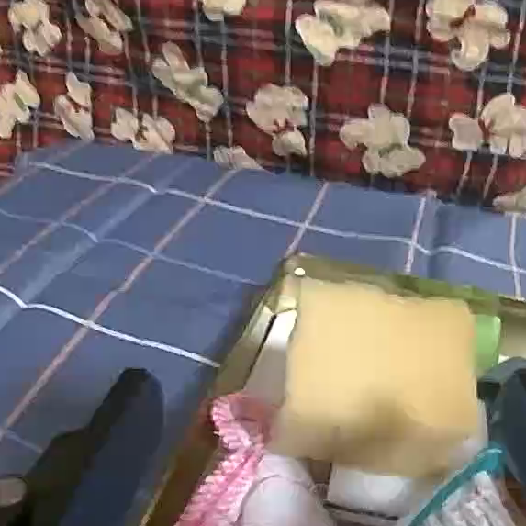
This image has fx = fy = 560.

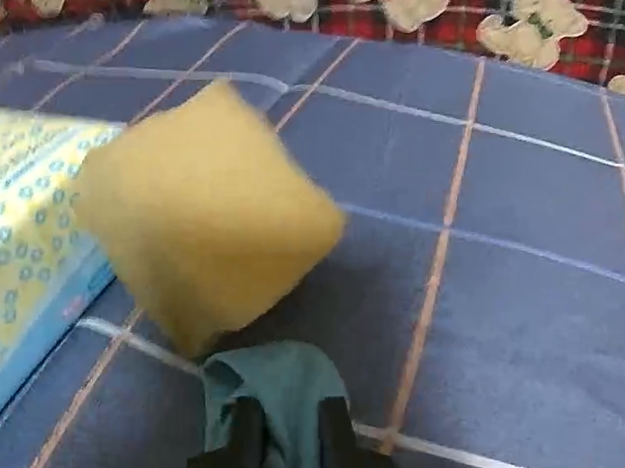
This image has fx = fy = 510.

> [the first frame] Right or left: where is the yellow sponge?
right
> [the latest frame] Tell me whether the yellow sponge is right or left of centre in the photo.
left
